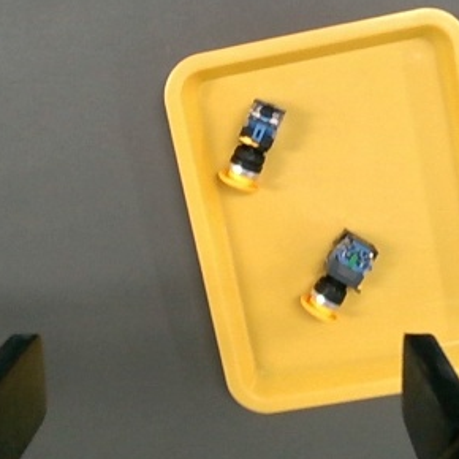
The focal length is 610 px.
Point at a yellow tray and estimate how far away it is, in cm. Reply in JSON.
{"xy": [379, 154], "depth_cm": 55.9}
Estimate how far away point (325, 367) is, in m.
0.584
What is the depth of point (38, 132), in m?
0.583
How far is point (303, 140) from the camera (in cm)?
56.2
